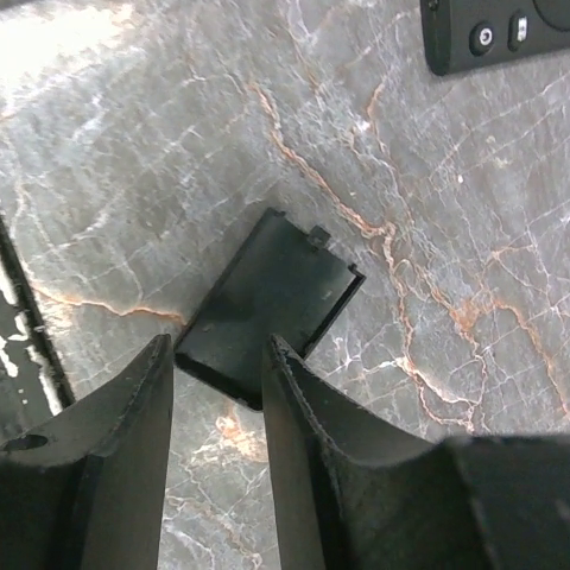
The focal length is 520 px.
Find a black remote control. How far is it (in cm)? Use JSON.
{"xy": [482, 32], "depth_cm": 14.1}
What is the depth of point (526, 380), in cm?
19.3
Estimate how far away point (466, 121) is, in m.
0.161
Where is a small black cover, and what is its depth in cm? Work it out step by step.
Location: (286, 285)
Edges: (216, 387), (325, 231)
Size in the image = sqrt((325 - 216)^2 + (387 - 231)^2) = 190 px
Actual size ≈ 6.1 cm
Distance from the camera = focal length * actual size / size in the image = 520 * 6.1 / 190 = 16.7 cm
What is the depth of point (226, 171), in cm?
15.1
